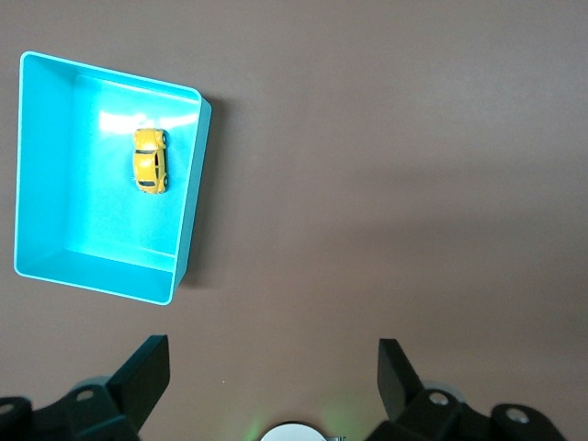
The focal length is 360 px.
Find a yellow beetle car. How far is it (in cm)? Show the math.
Pixel: (150, 141)
Edge pixels: (148, 128), (151, 193)
Span in the image = sqrt((151 - 148)^2 + (193 - 128)^2) = 65 px
Physical span ≈ 10.3 cm
Distance = focal length * physical span / span in the image = 360 * 10.3 / 65 = 57.0 cm
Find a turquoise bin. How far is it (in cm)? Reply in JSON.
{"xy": [90, 231], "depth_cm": 62.0}
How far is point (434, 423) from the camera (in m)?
0.094
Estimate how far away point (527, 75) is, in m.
0.555
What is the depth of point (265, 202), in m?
0.607
